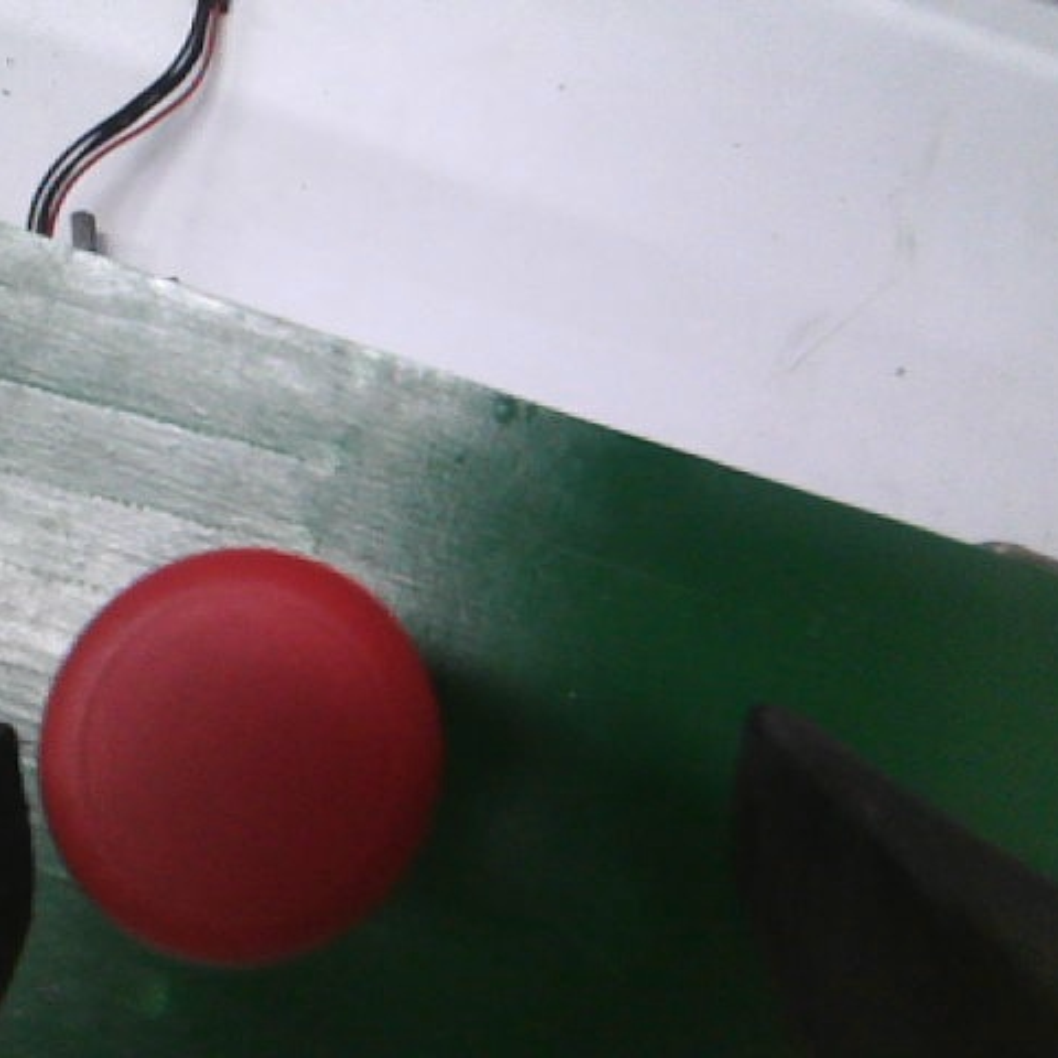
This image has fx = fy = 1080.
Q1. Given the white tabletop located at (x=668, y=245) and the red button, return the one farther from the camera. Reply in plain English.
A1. From the camera's viewpoint, the farther of the white tabletop and the red button is the white tabletop.

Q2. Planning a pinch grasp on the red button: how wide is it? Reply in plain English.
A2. The real-world width of the red button is close to 1.6 in.

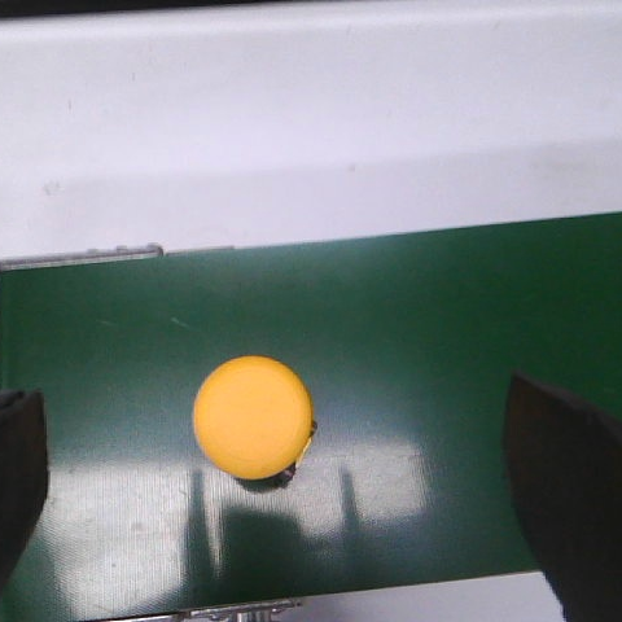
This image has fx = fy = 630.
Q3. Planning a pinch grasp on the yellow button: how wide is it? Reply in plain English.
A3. The real-world width of the yellow button is close to 1.4 in.

